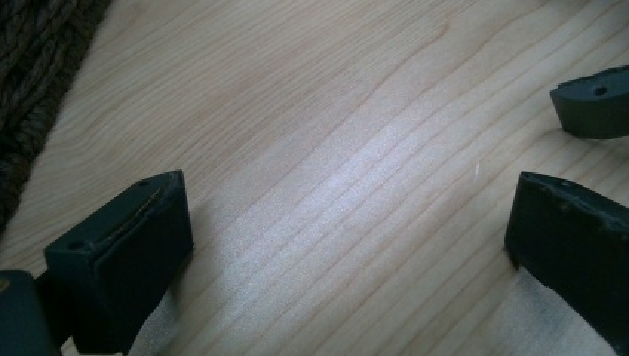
The distance between the camera and the spot at x=512, y=338 comes out to 3.3 inches.
Weighing the spot at x=201, y=193 against the spot at x=583, y=208 for camera distance, the nearer is the spot at x=583, y=208.
Checking the spot at x=583, y=330 against the spot at x=402, y=34, the farther from the camera turns out to be the spot at x=402, y=34.
The distance between the camera and the spot at x=168, y=129 comes out to 4.4 inches.
